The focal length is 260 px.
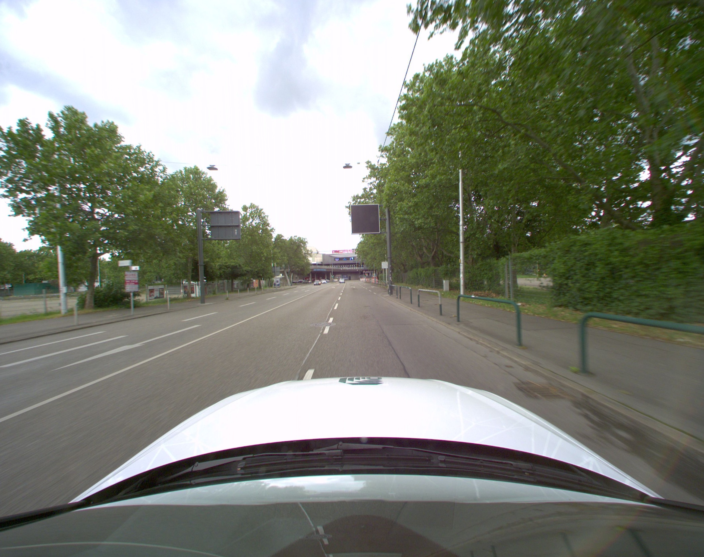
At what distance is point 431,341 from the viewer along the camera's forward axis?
6418 millimetres

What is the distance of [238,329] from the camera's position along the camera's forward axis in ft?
28.3

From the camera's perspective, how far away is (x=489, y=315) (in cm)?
904

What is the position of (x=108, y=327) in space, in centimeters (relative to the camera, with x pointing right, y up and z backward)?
(-1040, -209, -1104)

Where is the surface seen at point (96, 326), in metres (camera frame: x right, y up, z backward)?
(-11.56, -2.16, -11.69)

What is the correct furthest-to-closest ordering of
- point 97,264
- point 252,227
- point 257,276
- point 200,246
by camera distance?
point 257,276 → point 252,227 → point 200,246 → point 97,264

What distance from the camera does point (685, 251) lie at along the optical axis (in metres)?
5.91

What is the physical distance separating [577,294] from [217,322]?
1280 cm

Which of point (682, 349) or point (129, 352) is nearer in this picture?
point (682, 349)

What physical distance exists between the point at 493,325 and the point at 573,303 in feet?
11.1

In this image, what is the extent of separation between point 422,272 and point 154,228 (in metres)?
24.2

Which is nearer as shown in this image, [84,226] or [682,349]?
[682,349]

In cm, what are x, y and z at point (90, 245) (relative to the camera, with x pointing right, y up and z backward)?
(-1404, 163, -1385)

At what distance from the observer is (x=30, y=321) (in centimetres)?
1290

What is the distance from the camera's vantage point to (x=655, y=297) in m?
6.36

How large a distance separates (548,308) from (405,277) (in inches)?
1556

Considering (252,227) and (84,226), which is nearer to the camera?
(84,226)

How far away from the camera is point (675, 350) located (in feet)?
14.7

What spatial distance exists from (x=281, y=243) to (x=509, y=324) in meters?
74.3

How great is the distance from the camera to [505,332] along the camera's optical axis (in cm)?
656

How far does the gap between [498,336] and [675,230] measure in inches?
184

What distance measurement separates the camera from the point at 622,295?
23.3ft

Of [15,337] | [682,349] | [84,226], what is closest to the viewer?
[682,349]
